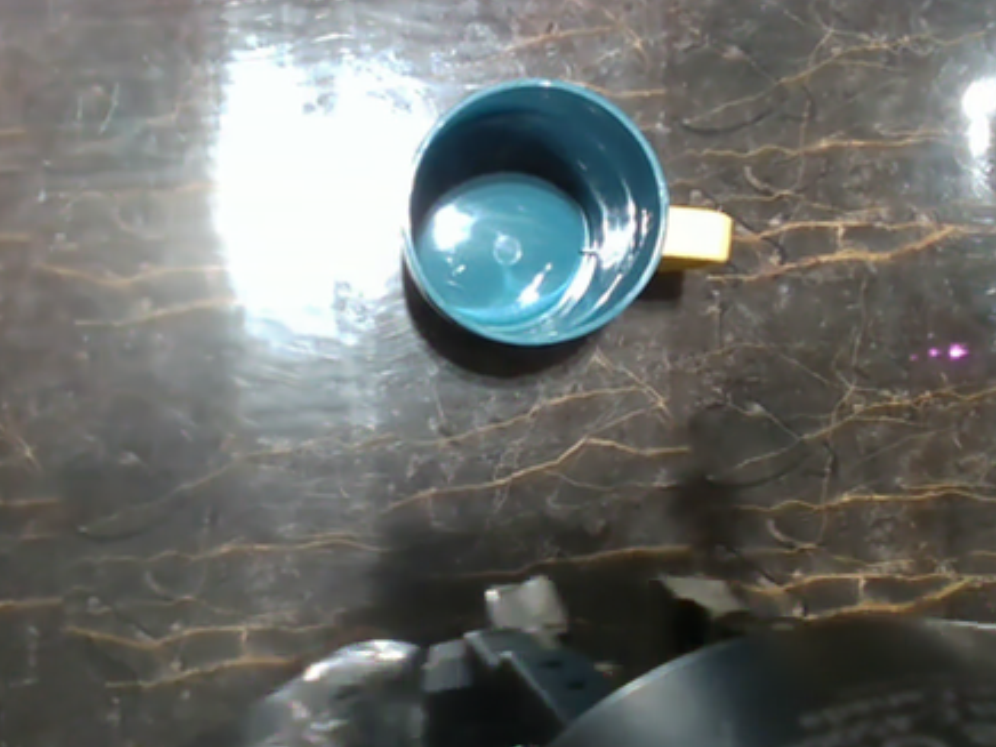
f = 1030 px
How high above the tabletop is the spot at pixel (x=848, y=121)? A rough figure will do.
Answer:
0 cm.
